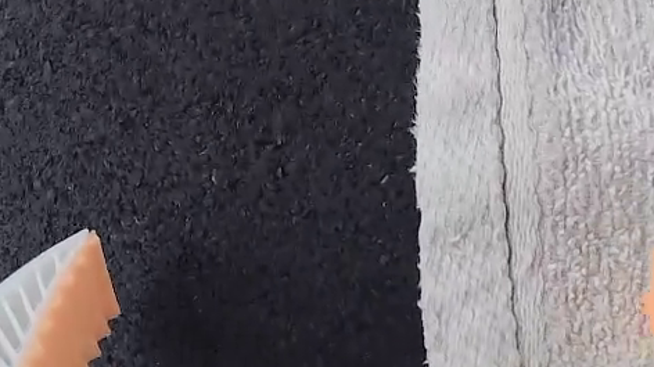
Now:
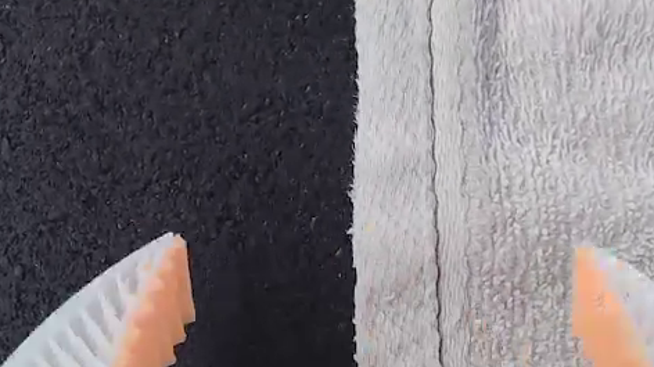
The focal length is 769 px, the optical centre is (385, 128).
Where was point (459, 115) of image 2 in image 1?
[523, 44]
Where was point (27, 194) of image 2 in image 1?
[58, 118]
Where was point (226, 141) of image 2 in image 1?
[271, 65]
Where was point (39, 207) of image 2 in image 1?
[70, 131]
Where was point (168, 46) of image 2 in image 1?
out of view
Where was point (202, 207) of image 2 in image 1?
[242, 129]
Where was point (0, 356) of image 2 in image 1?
hidden
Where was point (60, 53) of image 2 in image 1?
out of view
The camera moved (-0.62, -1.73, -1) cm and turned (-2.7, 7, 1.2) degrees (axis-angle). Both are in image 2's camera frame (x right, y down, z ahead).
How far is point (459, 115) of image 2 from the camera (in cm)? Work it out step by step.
Same point in image 1: (523, 44)
Lens distortion: small
Corrected for the turn = (523, 44) rotated by (2.7, -7, -1.2) degrees = (426, 7)
Disparity in y = 7 - 115 = -108 px
Pixels from centre = 7 - 128 = -121 px
Depth = (focal length · move down - pixels from centre · move ahead) / disparity = (769 · (-1.73) - (-121) · (-1)) / (-108) = (-1330.37 - 121) / (-108) = -1451.37 / (-108) = 13.4 cm
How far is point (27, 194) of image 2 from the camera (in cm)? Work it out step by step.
Same point in image 1: (58, 118)
Lens distortion: too large to triangulate
Depth ≈ 12.1 cm
